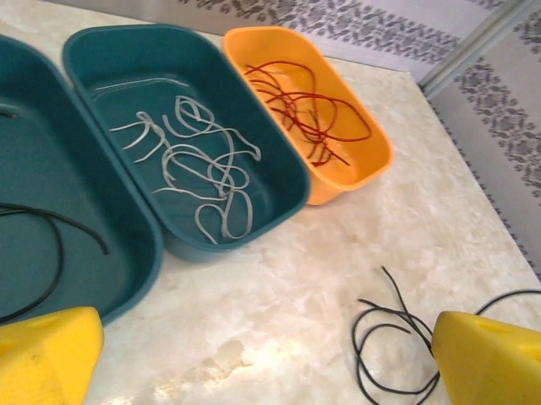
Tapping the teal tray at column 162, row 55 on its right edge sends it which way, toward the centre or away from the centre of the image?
away from the centre
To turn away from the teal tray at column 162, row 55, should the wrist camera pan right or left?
right
